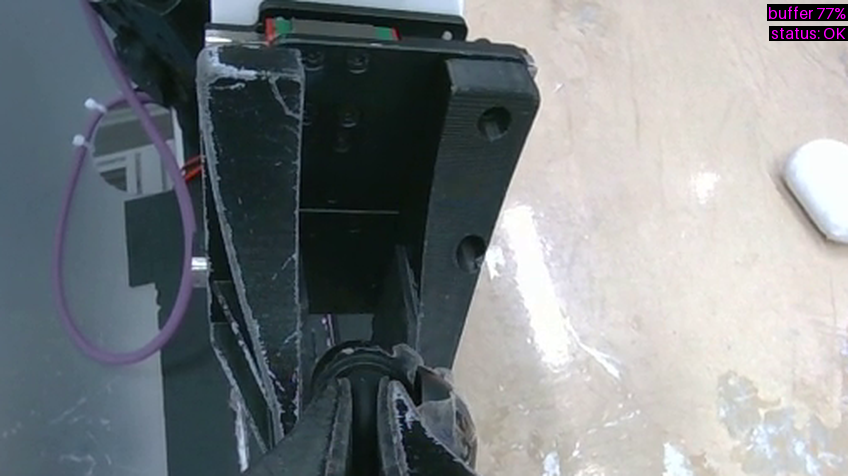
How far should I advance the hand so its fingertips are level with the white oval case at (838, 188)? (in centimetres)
Around 21.6 centimetres.
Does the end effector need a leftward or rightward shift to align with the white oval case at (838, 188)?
Right.
